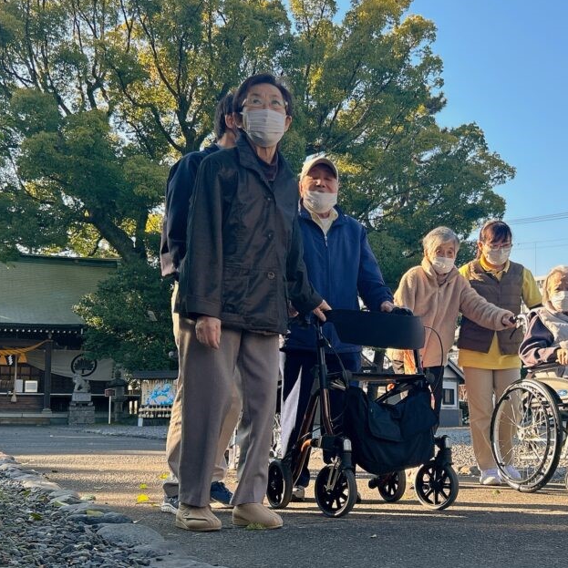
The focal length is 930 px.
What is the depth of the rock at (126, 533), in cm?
332.8
